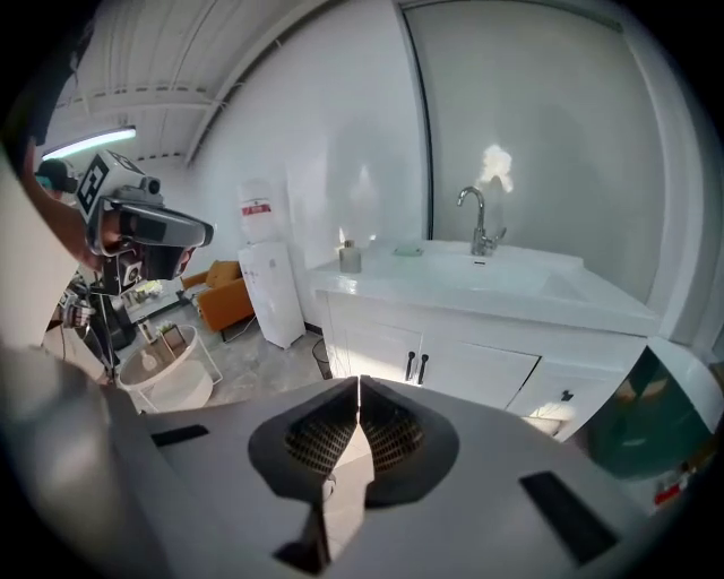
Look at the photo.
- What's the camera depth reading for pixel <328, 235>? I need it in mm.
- 975 millimetres
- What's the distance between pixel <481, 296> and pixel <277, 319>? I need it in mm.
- 1287 millimetres
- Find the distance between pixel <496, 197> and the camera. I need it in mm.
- 589 millimetres
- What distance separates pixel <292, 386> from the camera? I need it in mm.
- 950 millimetres
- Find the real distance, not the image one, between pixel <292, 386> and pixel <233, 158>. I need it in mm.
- 2093 millimetres
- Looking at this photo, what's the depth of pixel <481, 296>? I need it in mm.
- 273 millimetres
